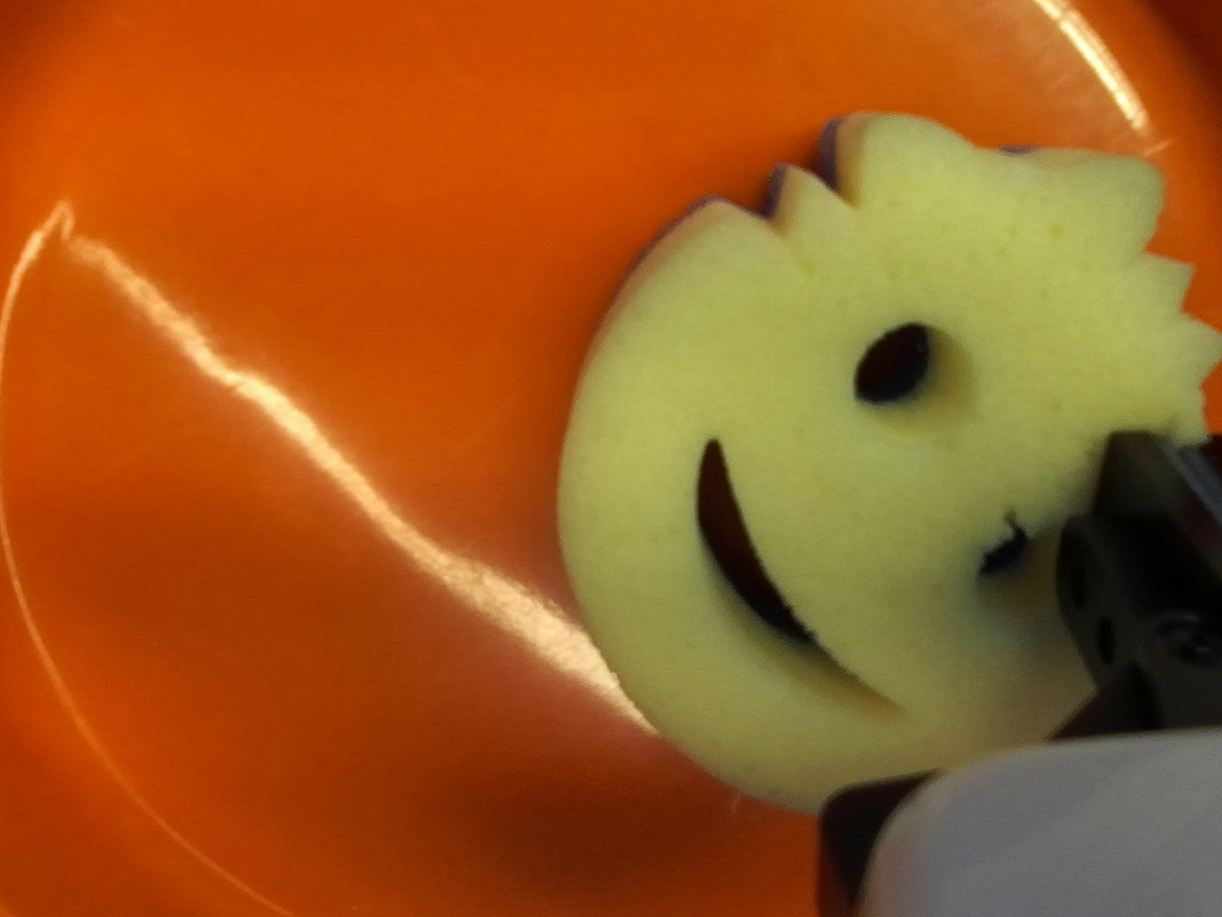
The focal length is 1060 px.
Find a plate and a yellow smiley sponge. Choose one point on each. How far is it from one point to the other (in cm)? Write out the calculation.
Plate: pixel (234, 206), depth ≈ 16.7 cm
Yellow smiley sponge: pixel (876, 359), depth ≈ 16.9 cm
Difference in the image plane ≈ 10.4 cm
Depth difference = 16.9 - 16.7 = 0.2 cm
Straight-line distance = √(difference in the image plane² + depth difference²) = √(10.4² + 0.2²) = 10.4 cm
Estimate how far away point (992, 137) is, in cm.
17.8
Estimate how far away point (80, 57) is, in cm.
15.6
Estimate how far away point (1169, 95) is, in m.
0.18
